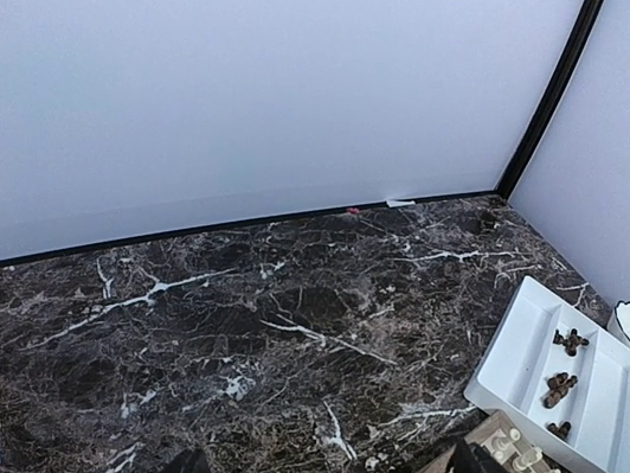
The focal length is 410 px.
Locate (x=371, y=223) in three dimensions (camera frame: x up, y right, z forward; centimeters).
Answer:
(2.2, 9.3, 66.9)

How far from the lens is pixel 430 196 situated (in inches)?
32.22

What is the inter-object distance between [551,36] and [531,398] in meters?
0.687

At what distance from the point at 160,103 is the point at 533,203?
0.834 m

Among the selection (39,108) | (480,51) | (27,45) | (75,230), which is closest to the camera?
(27,45)

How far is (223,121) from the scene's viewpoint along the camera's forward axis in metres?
0.507

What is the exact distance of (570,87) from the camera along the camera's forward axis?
73.9cm

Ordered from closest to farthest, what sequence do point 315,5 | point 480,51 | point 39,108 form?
1. point 39,108
2. point 315,5
3. point 480,51

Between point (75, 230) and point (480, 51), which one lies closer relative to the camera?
point (75, 230)

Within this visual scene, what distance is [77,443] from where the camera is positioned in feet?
1.000

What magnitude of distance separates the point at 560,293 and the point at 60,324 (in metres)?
0.782

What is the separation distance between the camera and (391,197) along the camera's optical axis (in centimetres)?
76.6

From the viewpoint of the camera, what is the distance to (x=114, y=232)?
1.734 feet

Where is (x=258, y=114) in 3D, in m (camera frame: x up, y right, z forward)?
(0.163, -0.075, 0.525)

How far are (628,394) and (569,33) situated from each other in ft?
2.335

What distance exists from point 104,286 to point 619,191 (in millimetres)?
930

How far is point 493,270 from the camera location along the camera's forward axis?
64.6 centimetres

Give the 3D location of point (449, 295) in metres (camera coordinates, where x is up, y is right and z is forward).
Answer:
(-0.087, 0.199, 0.577)

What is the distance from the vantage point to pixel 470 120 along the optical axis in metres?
0.722

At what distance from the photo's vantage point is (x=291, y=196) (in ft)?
2.125

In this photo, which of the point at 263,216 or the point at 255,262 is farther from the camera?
the point at 263,216

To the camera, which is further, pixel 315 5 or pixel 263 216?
pixel 263 216

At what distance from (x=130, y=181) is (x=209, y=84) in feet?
0.532
